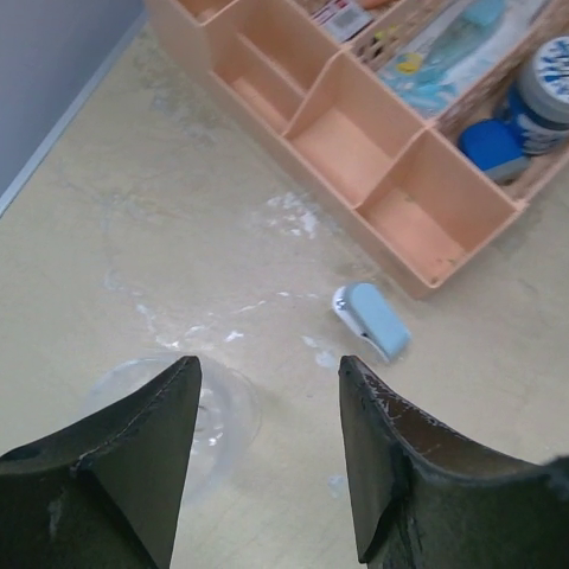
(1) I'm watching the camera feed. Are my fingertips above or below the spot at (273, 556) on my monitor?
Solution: above
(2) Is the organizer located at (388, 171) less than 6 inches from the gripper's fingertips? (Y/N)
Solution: N
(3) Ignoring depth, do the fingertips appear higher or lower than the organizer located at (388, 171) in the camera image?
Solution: lower
